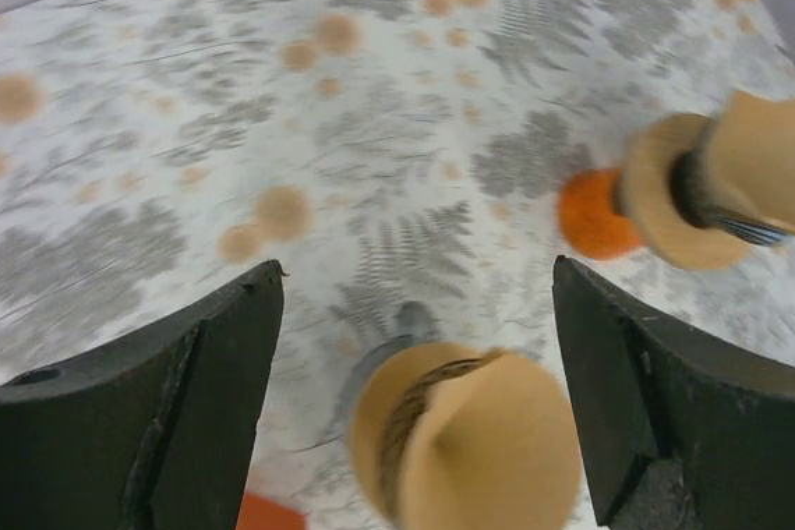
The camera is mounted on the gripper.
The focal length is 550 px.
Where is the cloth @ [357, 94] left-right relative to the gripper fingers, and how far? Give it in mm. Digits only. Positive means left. 56
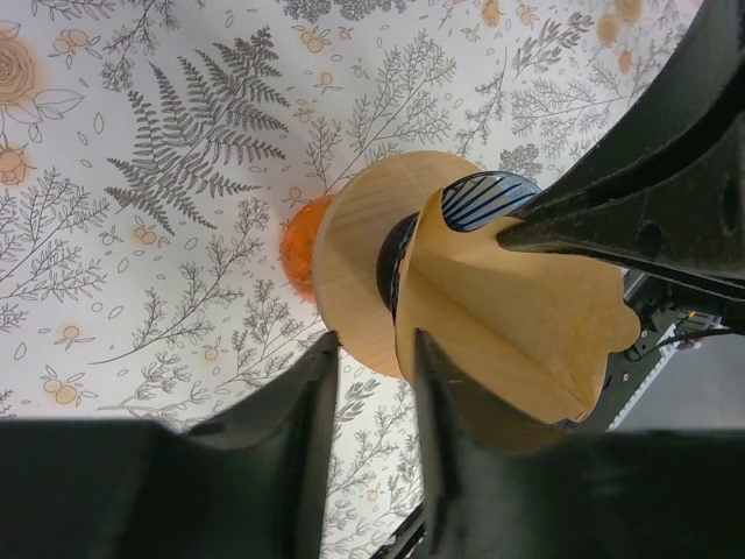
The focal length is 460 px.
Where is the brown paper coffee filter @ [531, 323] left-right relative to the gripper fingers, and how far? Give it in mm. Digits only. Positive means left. -67
